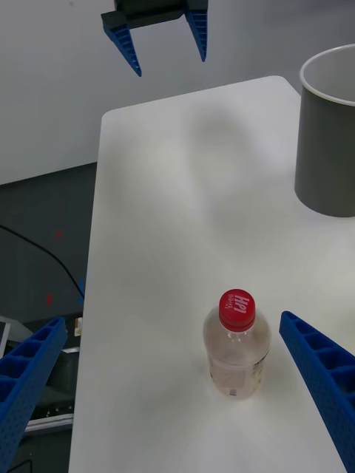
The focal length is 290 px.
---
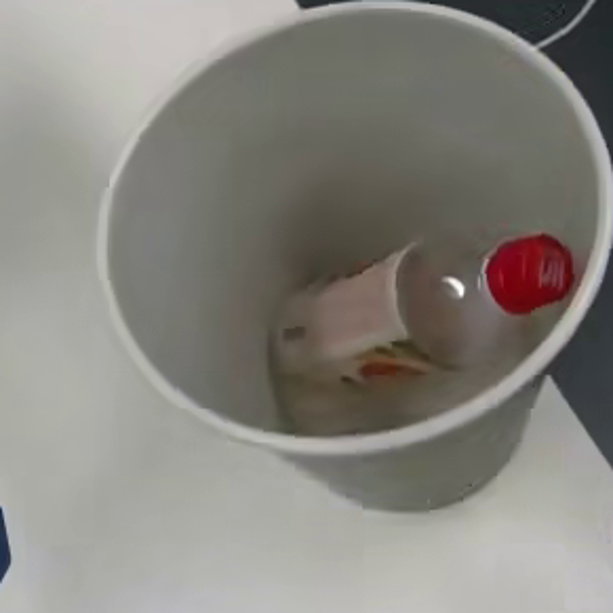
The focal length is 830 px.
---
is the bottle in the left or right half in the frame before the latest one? Right.
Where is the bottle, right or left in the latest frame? Right.
